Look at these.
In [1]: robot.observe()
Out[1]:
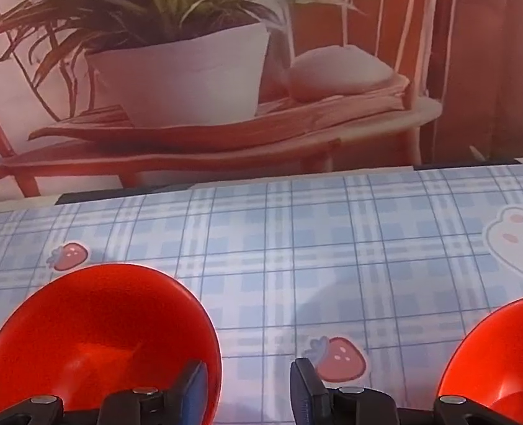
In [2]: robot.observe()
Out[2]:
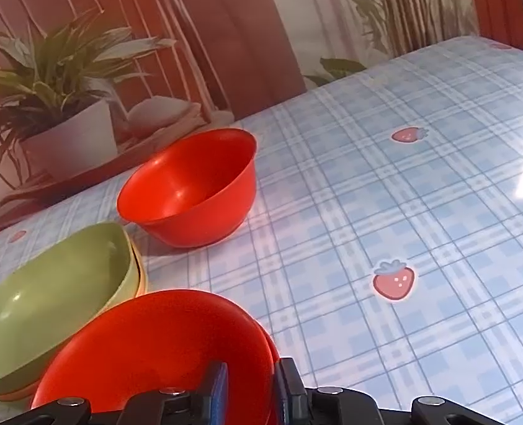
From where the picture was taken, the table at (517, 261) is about 23.5cm away.
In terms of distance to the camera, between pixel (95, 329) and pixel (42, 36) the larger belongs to pixel (42, 36).
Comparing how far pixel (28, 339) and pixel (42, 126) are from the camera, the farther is pixel (42, 126).
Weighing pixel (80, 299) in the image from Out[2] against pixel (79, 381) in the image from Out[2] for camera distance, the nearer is pixel (79, 381) in the image from Out[2].
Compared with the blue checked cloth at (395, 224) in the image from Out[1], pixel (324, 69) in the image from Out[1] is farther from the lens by 9.7cm.
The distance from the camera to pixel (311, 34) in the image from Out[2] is 60.8cm.
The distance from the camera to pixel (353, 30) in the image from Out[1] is 34.0cm.
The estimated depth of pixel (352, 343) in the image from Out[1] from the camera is 22.1cm.
